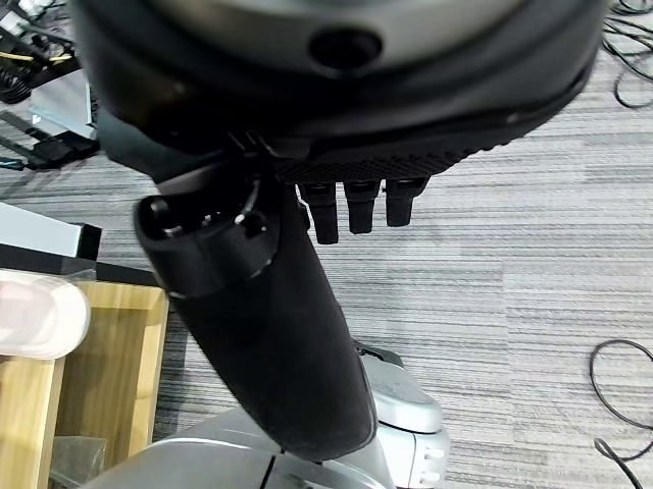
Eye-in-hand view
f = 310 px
Judging by depth only, is pixel (42, 147) nearer to the viewer than pixel (320, 180)?
A: Yes
B: No
Answer: B
How far is pixel (32, 168) located from pixel (320, 180)?
A: 615 mm
B: 1005 mm
C: 1642 mm
D: 2682 mm
Answer: B
distance camera pixel (306, 406)
A: 79 mm
B: 27 mm
C: 46 mm
Answer: A
How far does pixel (509, 270) lie from the point of view of this shot?
A: 523 mm
B: 290 mm
C: 161 mm
Answer: A
